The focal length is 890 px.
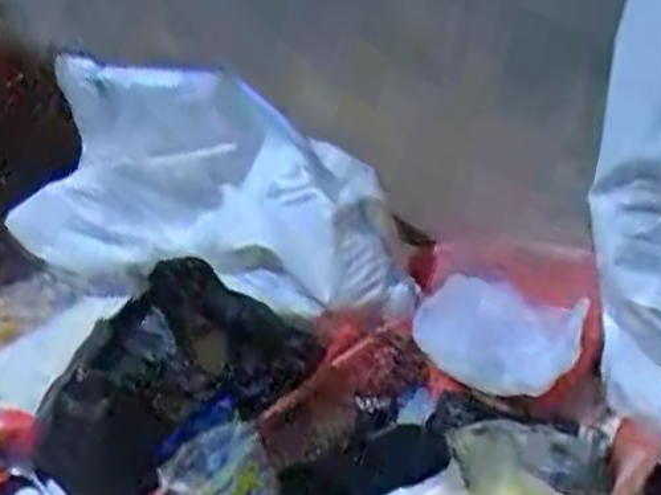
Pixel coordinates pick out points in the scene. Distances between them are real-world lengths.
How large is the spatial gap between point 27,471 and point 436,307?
1.698 feet

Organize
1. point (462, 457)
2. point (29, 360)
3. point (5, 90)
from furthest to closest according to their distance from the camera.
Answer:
point (29, 360) → point (5, 90) → point (462, 457)

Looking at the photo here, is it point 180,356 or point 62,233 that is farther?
point 62,233

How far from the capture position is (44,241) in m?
1.338

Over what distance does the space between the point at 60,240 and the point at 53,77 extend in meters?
0.254

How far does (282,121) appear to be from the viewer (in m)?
1.191

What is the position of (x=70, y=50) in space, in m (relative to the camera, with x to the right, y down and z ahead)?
(-0.388, -0.294, 1.336)

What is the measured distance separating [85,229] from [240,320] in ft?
1.359

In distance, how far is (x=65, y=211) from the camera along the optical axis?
132.8 cm

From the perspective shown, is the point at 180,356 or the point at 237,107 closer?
the point at 180,356

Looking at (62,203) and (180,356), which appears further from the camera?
(62,203)

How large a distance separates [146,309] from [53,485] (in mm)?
214

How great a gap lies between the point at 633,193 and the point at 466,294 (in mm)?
332

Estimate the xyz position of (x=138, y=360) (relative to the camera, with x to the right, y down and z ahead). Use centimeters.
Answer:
(-22.2, 13.1, 103.0)

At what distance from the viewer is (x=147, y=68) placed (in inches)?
51.55

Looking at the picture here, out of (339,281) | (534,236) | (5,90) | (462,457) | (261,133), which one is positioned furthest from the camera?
(5,90)

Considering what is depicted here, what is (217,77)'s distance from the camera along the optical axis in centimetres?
126.4

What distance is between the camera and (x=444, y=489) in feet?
2.713

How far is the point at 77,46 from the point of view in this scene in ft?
4.363

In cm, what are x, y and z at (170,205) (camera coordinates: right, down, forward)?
(-23.2, -6.0, 128.9)

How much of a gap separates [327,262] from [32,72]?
60.0 cm

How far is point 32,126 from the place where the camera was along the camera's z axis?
140.8 cm

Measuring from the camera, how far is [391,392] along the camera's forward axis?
0.975 m
